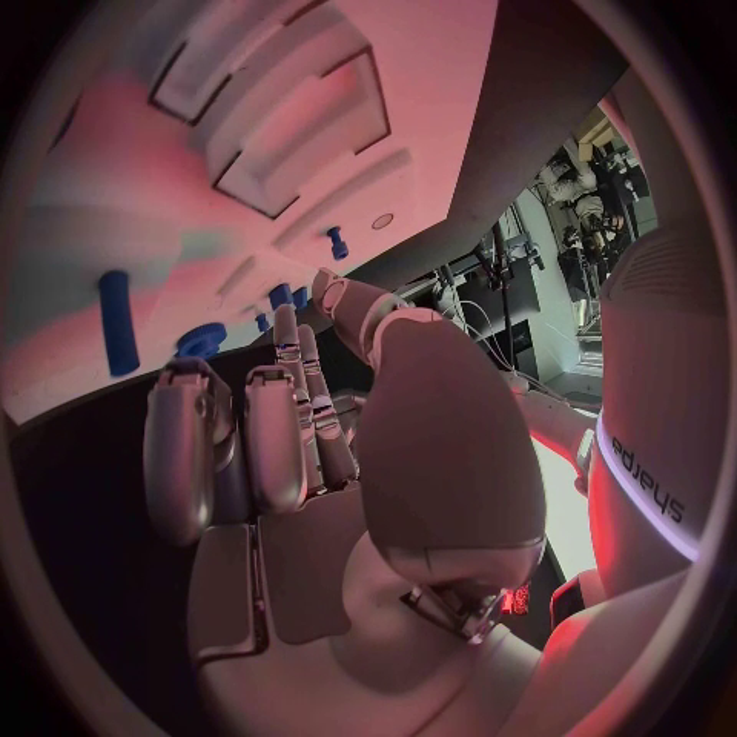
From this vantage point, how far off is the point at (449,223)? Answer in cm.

27.3 cm.

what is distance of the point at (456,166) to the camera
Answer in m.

0.130 m.

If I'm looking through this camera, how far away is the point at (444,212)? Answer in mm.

215 mm.

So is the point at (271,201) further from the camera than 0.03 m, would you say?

Yes.

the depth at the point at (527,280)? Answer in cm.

113.7 cm.

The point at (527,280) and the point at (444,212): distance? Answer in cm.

144.6 cm.

